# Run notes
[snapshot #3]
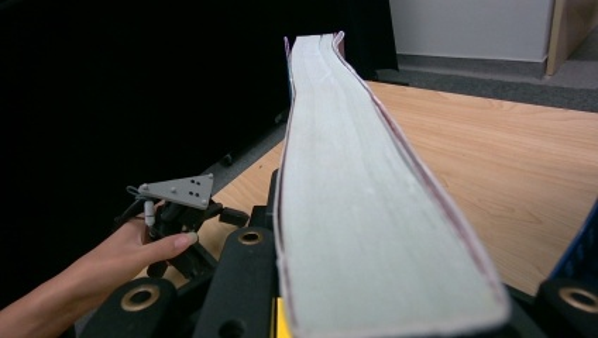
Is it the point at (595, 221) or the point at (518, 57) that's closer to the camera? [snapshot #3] The point at (595, 221)
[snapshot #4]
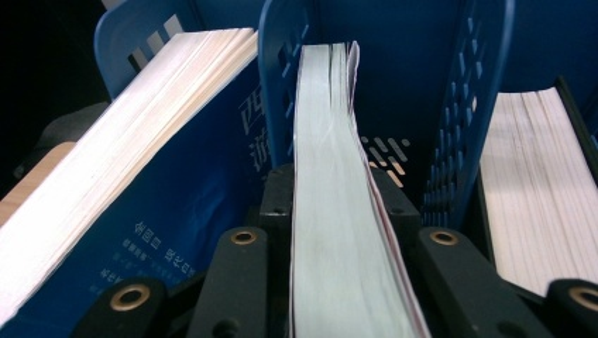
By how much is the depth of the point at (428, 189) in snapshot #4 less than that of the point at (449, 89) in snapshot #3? 126.7 cm
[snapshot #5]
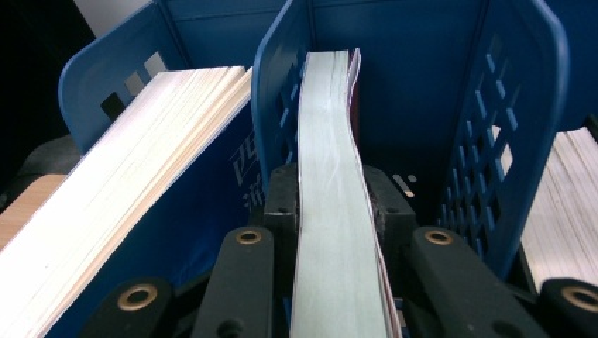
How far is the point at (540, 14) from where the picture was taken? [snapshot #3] Approximately 117.7 cm
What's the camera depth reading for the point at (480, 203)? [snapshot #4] Approximately 11.7 cm
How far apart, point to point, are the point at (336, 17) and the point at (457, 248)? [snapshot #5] Approximately 12.7 cm
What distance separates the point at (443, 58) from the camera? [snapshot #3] Approximately 158.4 cm
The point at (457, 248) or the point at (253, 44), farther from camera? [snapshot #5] The point at (253, 44)
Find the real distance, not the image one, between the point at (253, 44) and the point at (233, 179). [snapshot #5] Approximately 8.1 cm
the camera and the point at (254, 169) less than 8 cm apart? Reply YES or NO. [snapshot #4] NO
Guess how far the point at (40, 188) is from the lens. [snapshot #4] Approximately 11.5 cm
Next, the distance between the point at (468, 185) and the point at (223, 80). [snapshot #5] Approximately 13.1 cm
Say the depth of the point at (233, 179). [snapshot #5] Approximately 14.3 cm
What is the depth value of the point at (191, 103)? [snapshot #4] Approximately 13.5 cm
